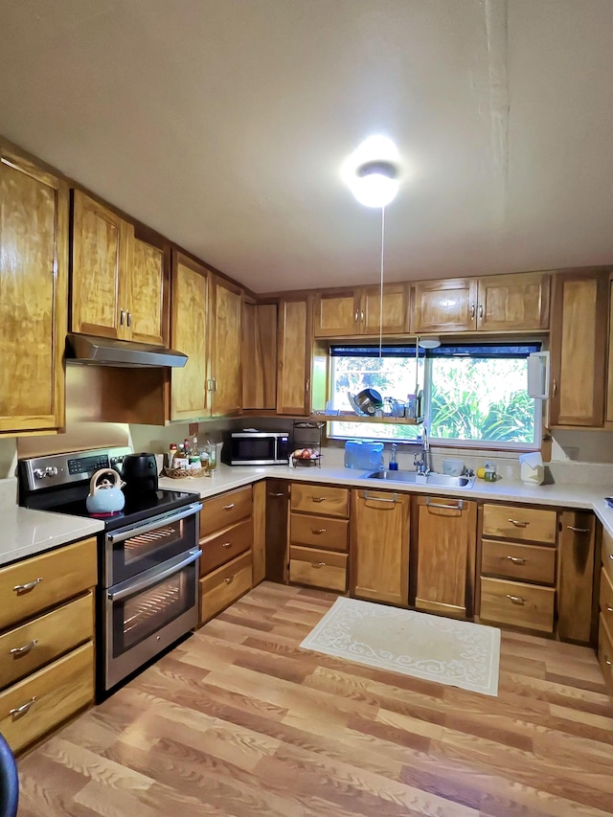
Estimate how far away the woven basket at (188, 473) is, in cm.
303.9
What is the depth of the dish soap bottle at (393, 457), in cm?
353.7
